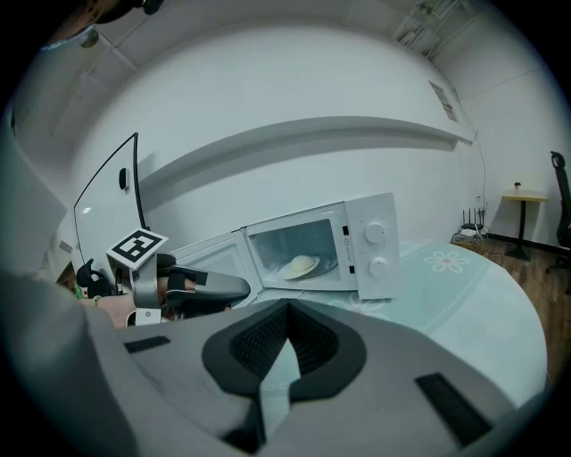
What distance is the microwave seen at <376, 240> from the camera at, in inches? approximately 9.5 inches
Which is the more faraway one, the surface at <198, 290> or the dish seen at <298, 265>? the dish seen at <298, 265>
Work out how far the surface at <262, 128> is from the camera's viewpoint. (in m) approximately 0.618 metres
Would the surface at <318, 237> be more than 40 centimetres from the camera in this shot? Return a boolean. true
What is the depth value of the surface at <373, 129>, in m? approximately 0.797 metres
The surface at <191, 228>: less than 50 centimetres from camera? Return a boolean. false
